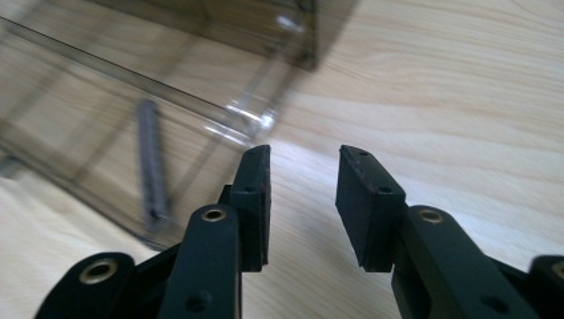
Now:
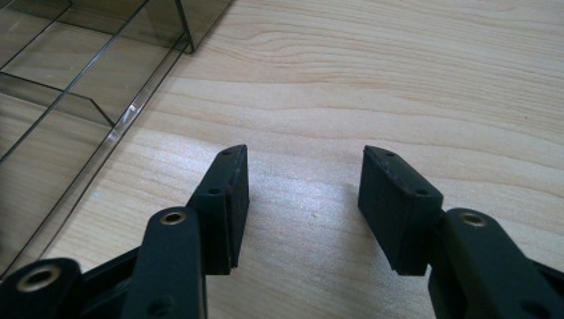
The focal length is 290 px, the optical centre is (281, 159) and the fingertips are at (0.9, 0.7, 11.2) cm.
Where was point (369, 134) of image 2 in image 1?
[479, 164]
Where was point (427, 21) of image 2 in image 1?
[552, 44]
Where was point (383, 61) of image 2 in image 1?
[499, 88]
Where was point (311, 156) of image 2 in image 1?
[423, 179]
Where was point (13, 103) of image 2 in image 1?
[170, 107]
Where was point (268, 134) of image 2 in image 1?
[382, 155]
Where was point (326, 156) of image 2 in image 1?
[437, 180]
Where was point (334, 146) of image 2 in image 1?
[446, 172]
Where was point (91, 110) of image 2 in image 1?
[234, 120]
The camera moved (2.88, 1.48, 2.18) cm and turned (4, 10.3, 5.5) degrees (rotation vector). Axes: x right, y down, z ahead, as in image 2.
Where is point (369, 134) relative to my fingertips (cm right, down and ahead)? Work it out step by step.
In image 1: (479, 164)
Lens distortion: small
With the camera's turn undone = (479, 164) rotated by (-4, -10.3, -5.5) degrees = (411, 168)
Shift in x = 411 - 369 = 42 px
Pixels from centre = 411 - 281 = 130 px
Depth = (focal length * move right - pixels from centre * move ahead) / shift = (290 * 2.88 - 130 * 2.18) / 42 = (835.2 - 283.4) / 42 = 551.8 / 42 = 13.1 cm
Right of the camera = (x - centre x) * depth / focal length = (369 - 281) * 13.1 / 290 = 4.0 cm
Down from the camera = (y - centre y) * depth / focal length = (134 - 159) * 13.1 / 290 = -1.1 cm
Offset = (right, down, depth) - fingertips = (4.0, -1.1, 13.1) - (0.9, 0.7, 11.2) = (3.1, -1.8, 1.9) cm
Would closing now pinch that exact spot? no
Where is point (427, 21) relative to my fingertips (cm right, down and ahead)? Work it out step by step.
In image 1: (552, 44)
Lens distortion: small
With the camera's turn undone = (552, 44) rotated by (-4, -10.3, -5.5) degrees = (454, 61)
Shift in y = 61 - 21 = 40 px
Pixels from centre = 61 - 159 = -98 px
Depth = (focal length * move down - pixels from centre * move ahead) / shift = (290 * 1.48 - (-98) * 2.18) / 40 = (429.2 - (-213.64)) / 40 = 642.84 / 40 = 16.1 cm
Right of the camera = (x - centre x) * depth / focal length = (427 - 281) * 16.1 / 290 = 8.1 cm
Down from the camera = (y - centre y) * depth / focal length = (21 - 159) * 16.1 / 290 = -7.7 cm
Offset = (right, down, depth) - fingertips = (8.1, -7.7, 16.1) - (0.9, 0.7, 11.2) = (7.2, -8.4, 4.9) cm
Would closing now pinch that exact spot? no
